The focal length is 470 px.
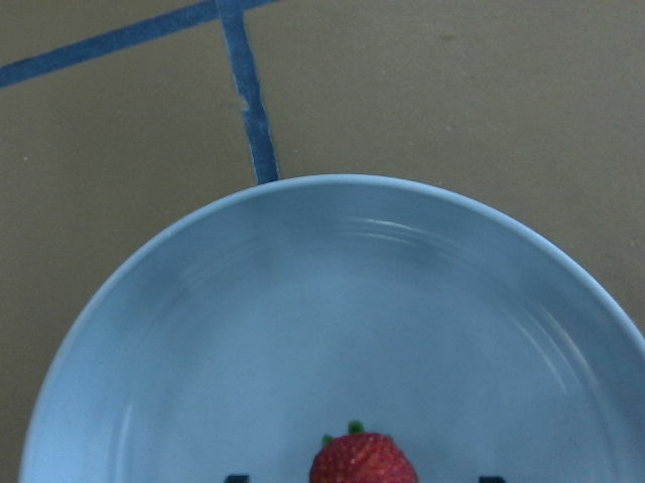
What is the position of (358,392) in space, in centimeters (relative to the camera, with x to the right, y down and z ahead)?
(1.2, 5.0, 15.1)

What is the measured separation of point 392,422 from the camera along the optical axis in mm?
148

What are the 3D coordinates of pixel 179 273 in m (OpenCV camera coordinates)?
(-0.048, 0.011, 0.155)

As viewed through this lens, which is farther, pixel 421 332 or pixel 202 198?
pixel 202 198

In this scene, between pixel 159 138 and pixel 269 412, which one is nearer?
pixel 269 412

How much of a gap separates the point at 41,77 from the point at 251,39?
9.1cm

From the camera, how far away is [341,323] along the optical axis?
0.155 m

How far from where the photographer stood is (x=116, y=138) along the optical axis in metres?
0.186

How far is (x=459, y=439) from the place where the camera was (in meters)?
0.144

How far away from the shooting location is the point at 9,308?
0.600 ft

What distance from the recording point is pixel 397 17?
0.175 meters

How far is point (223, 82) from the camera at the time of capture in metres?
0.182

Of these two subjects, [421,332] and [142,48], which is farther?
[142,48]

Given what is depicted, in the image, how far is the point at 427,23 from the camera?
173 millimetres

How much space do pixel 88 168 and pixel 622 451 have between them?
0.684 feet

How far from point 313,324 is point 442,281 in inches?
1.77

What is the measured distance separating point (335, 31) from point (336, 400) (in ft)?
0.443

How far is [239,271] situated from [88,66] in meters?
0.112

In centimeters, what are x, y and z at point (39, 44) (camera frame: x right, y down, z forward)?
(-12.0, -8.3, 19.7)

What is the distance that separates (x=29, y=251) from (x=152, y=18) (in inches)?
4.19

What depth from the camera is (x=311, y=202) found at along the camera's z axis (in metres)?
0.149
